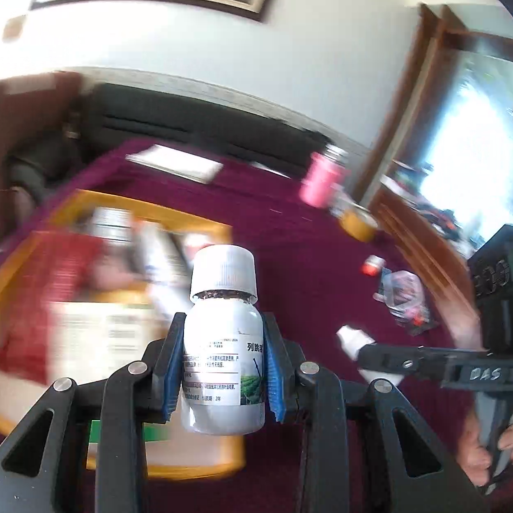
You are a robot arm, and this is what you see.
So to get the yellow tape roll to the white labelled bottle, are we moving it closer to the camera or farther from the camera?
Closer.
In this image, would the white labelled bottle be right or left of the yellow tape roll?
Left.
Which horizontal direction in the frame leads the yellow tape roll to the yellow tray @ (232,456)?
Left.
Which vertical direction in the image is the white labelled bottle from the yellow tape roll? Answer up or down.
Down.
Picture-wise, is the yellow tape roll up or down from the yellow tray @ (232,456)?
Up.
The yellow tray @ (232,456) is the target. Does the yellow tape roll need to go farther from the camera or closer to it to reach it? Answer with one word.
Closer.
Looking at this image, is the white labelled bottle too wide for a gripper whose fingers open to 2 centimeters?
Yes.
